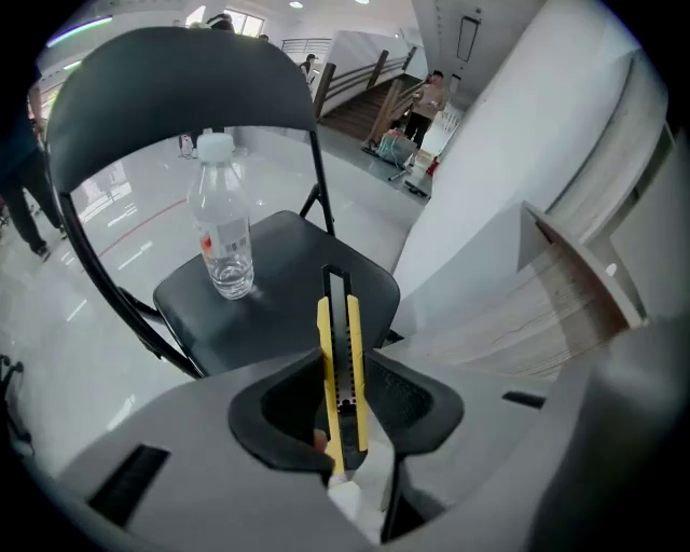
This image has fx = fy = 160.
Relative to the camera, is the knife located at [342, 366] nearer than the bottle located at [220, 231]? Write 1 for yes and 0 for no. 1
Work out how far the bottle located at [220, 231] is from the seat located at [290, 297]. Roughly 16.0 cm.
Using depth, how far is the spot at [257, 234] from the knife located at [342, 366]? Roughly 33.9 cm.
